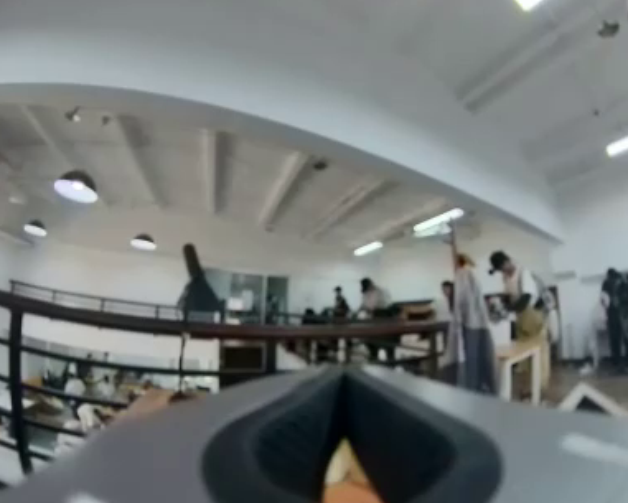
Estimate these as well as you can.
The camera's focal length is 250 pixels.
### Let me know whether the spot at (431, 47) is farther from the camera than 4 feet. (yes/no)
Yes

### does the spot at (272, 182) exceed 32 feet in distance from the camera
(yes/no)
No

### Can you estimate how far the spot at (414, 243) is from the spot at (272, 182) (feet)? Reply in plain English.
Roughly 12 feet.

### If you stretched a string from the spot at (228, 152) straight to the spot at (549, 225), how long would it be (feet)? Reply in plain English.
That's roughly 18 feet.

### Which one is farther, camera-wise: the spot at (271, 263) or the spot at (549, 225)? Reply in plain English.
It's the spot at (271, 263).

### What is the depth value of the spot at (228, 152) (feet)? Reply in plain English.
Around 14 feet.

